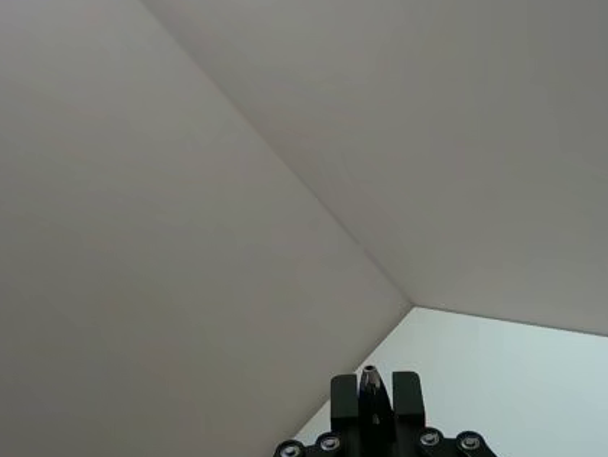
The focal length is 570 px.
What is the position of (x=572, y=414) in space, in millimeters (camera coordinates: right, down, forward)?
(235, 163, 478)

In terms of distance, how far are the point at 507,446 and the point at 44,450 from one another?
60.8 centimetres

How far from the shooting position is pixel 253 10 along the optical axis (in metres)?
0.577

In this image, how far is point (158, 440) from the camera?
0.832 m

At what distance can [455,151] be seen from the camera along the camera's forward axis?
0.474 meters

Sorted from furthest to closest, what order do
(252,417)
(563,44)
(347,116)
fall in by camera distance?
(252,417) > (347,116) > (563,44)

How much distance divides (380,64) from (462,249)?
24.9 cm

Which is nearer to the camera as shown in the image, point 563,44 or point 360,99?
point 563,44

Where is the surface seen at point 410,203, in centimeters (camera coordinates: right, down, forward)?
(12.1, -2.8, 63.2)

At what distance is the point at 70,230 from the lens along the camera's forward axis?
2.693ft

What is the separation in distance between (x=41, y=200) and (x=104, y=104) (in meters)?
0.161

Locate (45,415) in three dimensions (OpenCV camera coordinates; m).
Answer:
(-0.343, 0.250, 0.795)

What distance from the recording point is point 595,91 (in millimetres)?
308

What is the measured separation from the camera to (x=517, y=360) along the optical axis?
0.595 m

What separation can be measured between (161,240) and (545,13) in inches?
26.20

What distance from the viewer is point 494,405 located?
0.572 m

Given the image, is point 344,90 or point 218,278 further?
point 218,278

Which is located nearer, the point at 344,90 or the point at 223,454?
the point at 344,90

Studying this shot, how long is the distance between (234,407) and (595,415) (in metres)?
0.546

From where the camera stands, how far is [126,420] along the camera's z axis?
823 mm

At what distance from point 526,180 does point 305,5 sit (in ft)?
0.778

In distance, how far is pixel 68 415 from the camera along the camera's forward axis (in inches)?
31.61

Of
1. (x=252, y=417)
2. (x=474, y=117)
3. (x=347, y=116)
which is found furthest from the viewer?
(x=252, y=417)
